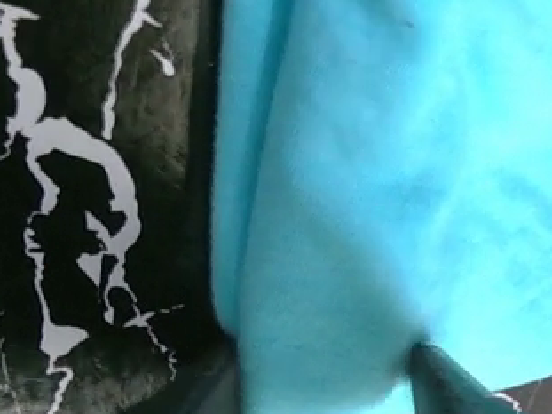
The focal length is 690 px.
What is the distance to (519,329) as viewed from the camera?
0.163 m

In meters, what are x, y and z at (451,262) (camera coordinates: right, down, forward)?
(0.037, 0.011, 0.142)

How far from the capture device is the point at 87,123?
114 mm

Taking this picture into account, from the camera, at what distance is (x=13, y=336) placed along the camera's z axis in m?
0.123

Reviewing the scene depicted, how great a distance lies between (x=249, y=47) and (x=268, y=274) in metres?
0.040

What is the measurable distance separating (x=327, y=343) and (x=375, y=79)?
0.053 m

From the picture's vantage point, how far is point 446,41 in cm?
11.7

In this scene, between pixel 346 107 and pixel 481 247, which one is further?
pixel 481 247

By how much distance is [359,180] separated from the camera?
12.2 cm

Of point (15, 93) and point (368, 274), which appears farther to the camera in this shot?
point (368, 274)

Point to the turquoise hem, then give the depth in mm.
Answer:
(471,139), 132 mm

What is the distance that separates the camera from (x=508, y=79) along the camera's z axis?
0.432 ft

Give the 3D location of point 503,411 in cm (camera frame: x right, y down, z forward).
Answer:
(3.4, 3.0, 9.9)

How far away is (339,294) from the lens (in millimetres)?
132

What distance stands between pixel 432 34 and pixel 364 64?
0.48 inches

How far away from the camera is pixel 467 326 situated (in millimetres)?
152

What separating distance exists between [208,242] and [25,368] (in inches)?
1.58
